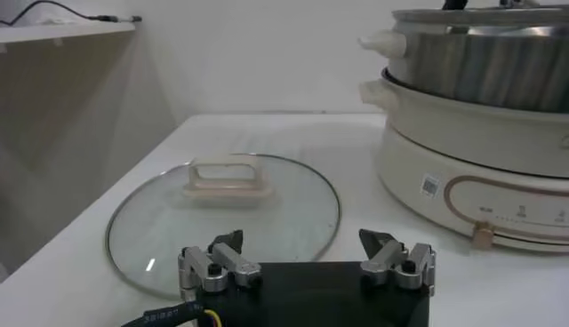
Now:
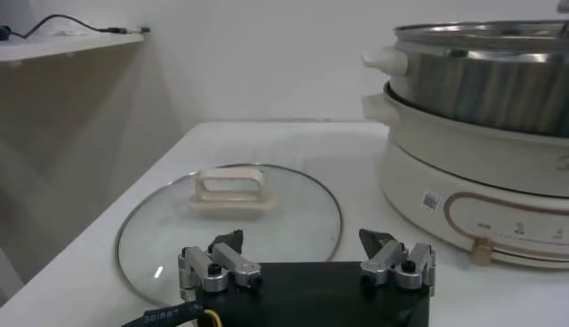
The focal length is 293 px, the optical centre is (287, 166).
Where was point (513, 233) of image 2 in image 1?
[515, 216]
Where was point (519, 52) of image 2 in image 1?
[522, 26]
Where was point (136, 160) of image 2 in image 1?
[129, 153]
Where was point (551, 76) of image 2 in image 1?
[555, 50]
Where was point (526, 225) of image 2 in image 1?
[529, 207]
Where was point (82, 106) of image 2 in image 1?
[72, 98]
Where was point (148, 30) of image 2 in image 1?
[140, 19]
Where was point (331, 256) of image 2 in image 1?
[329, 243]
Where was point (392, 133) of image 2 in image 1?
[390, 119]
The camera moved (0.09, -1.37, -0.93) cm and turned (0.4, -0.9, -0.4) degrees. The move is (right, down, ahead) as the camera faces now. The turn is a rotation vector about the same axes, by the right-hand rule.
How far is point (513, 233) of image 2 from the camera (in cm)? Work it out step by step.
In image 1: (515, 216)
Lens distortion: small
Without the rotation = (515, 216) rotated by (-0.4, 0.9, 0.4) degrees = (522, 220)
Shift in y = 220 − 233 = -13 px
Pixels from centre = 220 − 166 = 54 px
Depth = (focal length × move down − pixels from centre × move ahead) / shift = (293 × (-1.37) − 54 × (-0.93)) / (-13) = (-401.41 − (-50.22)) / (-13) = -351.19 / (-13) = 27.0 cm
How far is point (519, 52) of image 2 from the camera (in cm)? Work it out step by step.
In image 1: (522, 26)
Lens distortion: small
Without the rotation = (522, 26) rotated by (-0.4, 0.9, 0.4) degrees = (530, 28)
Shift in y = 28 − 52 = -24 px
Pixels from centre = 28 − 166 = -138 px
Depth = (focal length × move down − pixels from centre × move ahead) / shift = (293 × (-1.37) − (-138) × (-0.93)) / (-24) = (-401.41 − 128.34) / (-24) = -529.75 / (-24) = 22.1 cm
